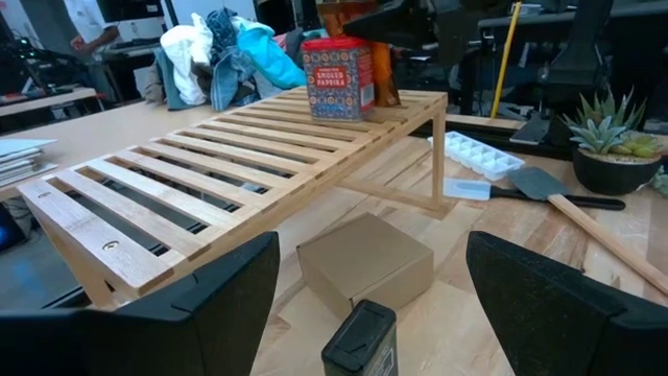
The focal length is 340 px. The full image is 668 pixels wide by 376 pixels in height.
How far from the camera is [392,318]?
24.9 cm

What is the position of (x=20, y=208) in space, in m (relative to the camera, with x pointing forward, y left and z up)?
(2.398, 2.274, -0.114)

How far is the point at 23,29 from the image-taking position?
2.796m

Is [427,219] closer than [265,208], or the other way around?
[265,208]

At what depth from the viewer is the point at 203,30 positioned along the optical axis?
1456mm

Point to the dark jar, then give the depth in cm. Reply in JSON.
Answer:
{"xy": [359, 339], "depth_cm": 23.5}

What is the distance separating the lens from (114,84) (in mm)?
3287

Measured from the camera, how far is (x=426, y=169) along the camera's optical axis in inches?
25.44

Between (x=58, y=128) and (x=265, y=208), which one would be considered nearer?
(x=265, y=208)

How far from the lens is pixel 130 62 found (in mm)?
3380

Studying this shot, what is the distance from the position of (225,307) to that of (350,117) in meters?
0.323

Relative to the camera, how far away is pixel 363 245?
376 mm

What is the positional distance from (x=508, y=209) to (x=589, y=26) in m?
0.307

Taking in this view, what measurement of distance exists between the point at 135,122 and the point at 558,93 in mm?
1442

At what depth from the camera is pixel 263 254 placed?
0.090 m

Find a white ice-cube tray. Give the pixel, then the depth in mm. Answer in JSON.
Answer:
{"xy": [475, 157], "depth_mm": 631}

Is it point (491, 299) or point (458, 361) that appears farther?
point (458, 361)

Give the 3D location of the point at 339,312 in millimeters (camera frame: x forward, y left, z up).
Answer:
(346, -3, -123)

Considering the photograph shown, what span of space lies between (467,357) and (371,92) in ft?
0.923
